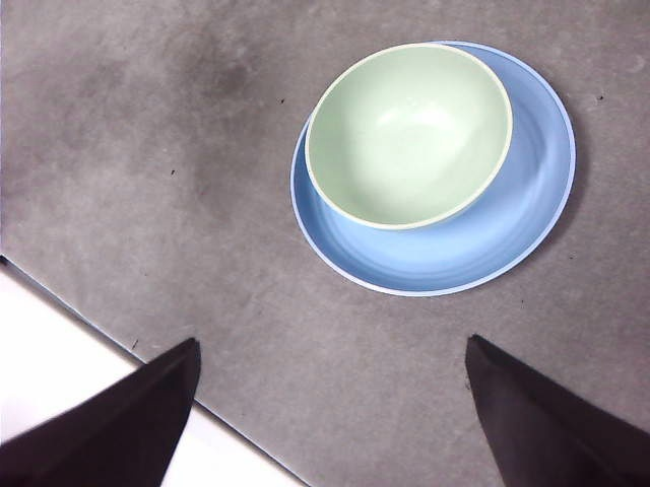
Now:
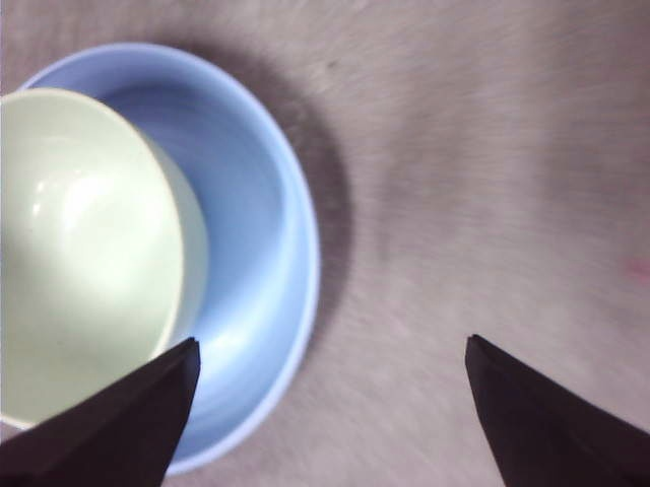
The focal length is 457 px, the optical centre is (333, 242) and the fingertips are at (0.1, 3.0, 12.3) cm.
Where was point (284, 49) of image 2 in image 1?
[571, 80]
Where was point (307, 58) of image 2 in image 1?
[584, 90]
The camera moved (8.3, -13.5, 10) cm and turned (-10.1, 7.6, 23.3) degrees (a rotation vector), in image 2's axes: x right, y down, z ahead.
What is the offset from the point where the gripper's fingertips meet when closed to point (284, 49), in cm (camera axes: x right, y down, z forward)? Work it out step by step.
Match in image 1: (571, 80)
Lens distortion: small
With the camera's turn undone = (571, 80) rotated by (10.1, -7.6, -23.3) degrees = (417, -81)
Shift in x = 417 - 284 = 133 px
Pixels from centre = 417 - 333 = 84 px
Depth = (focal length * move right - pixels from centre * move ahead) / shift = (457 * 8.3 - 84 * 10) / 133 = (3793.1 - 840) / 133 = 2953.1 / 133 = 22.2 cm
Right of the camera = (x - centre x) * depth / focal length = (284 - 333) * 22.2 / 457 = -2.4 cm
Down from the camera = (y - centre y) * depth / focal length = (49 - 242) * 22.2 / 457 = -9.4 cm
Offset = (right, down, depth) - fingertips = (-2.4, -9.4, 22.2) - (0.1, 3.0, 12.3) = (-2.5, -12.4, 9.9) cm
Would the fingertips close on that exact spot? no
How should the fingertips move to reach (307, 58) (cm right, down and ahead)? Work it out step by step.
Match in image 1: (584, 90)
Lens distortion: small
With the camera's turn undone = (584, 90) rotated by (10.1, -7.6, -23.3) degrees = (433, -74)
Shift in y = -74 - 58 = -132 px
Pixels from centre = -74 - 242 = -316 px
Depth = (focal length * move down - pixels from centre * move ahead) / shift = (457 * (-13.5) - (-316) * 10) / (-132) = (-6169.5 - (-3160)) / (-132) = -3009.5 / (-132) = 22.8 cm
Right of the camera = (x - centre x) * depth / focal length = (307 - 333) * 22.8 / 457 = -1.3 cm
Down from the camera = (y - centre y) * depth / focal length = (58 - 242) * 22.8 / 457 = -9.2 cm
Offset = (right, down, depth) - fingertips = (-1.3, -9.2, 22.8) - (0.1, 3.0, 12.3) = (-1.4, -12.2, 10.5) cm
Would the fingertips close on that exact spot? no
